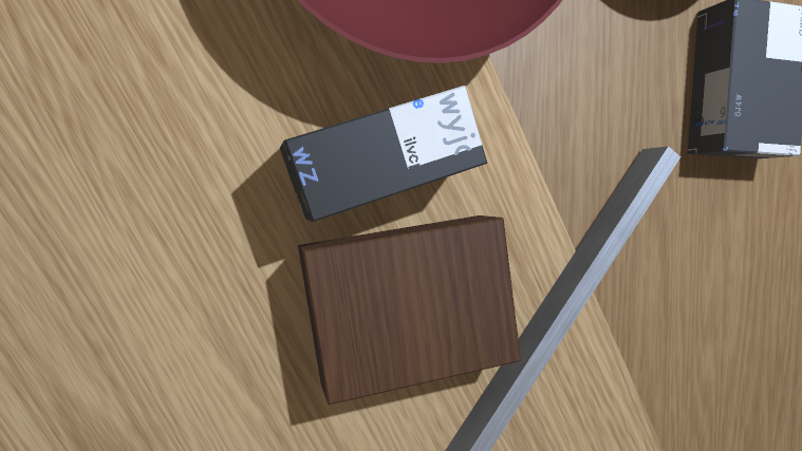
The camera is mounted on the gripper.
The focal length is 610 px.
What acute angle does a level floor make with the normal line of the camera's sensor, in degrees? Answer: about 76 degrees
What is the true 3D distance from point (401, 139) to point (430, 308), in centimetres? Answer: about 7.6 cm
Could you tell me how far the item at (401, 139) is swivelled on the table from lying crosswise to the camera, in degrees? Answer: about 18 degrees
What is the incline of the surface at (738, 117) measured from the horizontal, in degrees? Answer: about 0 degrees
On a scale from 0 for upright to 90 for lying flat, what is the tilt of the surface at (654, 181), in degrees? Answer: about 89 degrees
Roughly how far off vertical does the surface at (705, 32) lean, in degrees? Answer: about 0 degrees
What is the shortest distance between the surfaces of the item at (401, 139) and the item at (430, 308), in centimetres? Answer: about 1.2 cm
